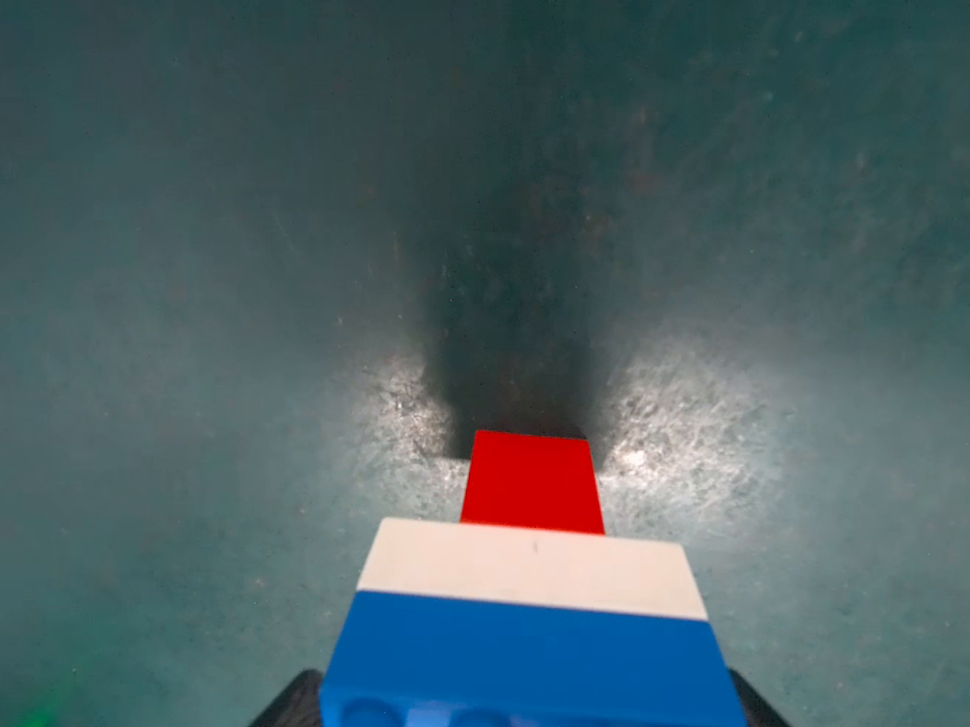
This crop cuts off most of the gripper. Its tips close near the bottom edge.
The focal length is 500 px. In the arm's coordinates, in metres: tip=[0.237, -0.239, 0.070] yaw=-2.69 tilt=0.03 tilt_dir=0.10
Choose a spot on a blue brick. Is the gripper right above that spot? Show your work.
Blue brick: pixel (531, 666)
Where the gripper would land: (517, 710)
Gap right in the image ≈ 0.002 m
Gap up in the image ≈ 0.023 m
Image right, in the arm's axes = (cos(yaw), sin(yaw)) = (cos(-2.69), sin(-2.69)) = (-0.900, -0.436)
Image up, in the arm's axes = (-sin(yaw), cos(yaw)) = (0.436, -0.900)
Move = gap right × image right + gap up × image up = 0.002 × (-0.900, -0.436) + 0.023 × (0.436, -0.900) = (0.008, -0.022) m
Goal = tip + move = (0.237, -0.239) + (0.008, -0.022) = (0.245, -0.261) m
Distance to move = √(0.008² + (-0.022)²) = 0.023 m
Lined up (within 0.02 m)? 0.023 ≥ 0.02, so no
